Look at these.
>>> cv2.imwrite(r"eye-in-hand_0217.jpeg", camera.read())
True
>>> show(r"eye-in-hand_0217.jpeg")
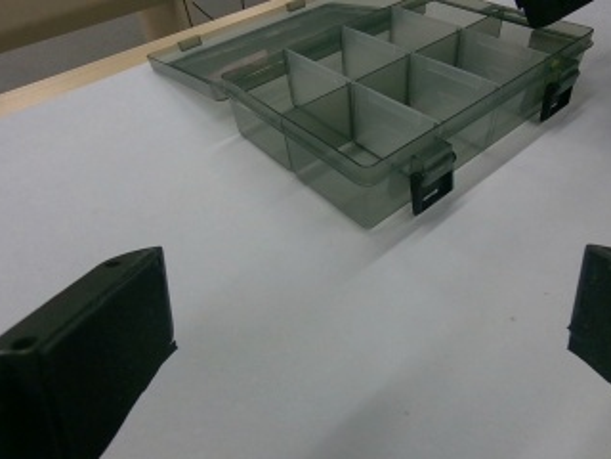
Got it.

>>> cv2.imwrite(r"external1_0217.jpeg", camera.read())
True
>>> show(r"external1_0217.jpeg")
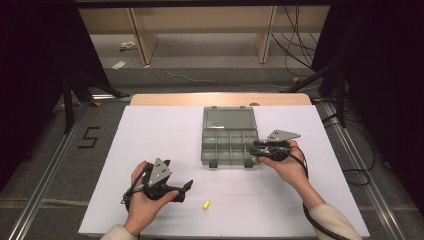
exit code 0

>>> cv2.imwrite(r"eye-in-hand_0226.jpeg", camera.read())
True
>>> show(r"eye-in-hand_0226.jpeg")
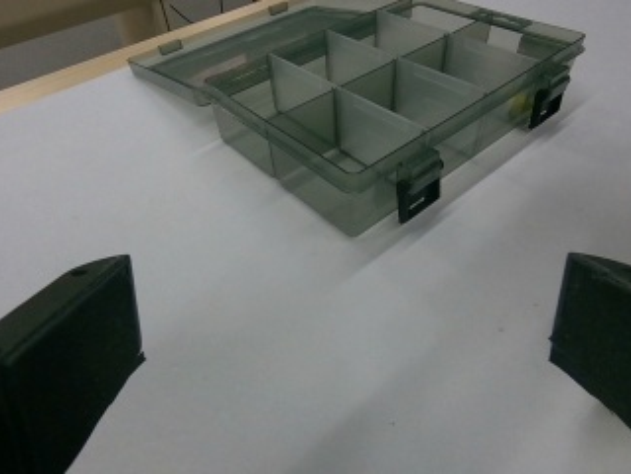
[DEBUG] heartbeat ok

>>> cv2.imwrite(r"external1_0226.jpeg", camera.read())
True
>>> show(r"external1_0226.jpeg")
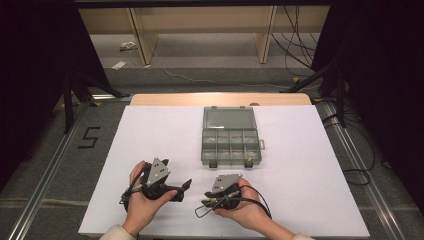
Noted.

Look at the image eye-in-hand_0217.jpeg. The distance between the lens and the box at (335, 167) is 191 mm.
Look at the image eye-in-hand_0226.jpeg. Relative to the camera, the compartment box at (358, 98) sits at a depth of 226 mm.
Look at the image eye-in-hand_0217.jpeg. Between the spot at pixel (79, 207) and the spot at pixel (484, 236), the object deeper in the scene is the spot at pixel (79, 207).
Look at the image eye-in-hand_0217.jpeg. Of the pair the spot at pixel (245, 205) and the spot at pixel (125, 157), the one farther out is the spot at pixel (125, 157).
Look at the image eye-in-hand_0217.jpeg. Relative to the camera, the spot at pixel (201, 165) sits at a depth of 267 mm.
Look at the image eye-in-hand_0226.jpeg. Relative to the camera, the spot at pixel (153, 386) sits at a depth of 169 mm.
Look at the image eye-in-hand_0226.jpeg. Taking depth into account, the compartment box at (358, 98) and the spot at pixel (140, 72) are 215 mm apart.
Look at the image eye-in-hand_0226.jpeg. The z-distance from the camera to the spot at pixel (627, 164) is 246 mm.
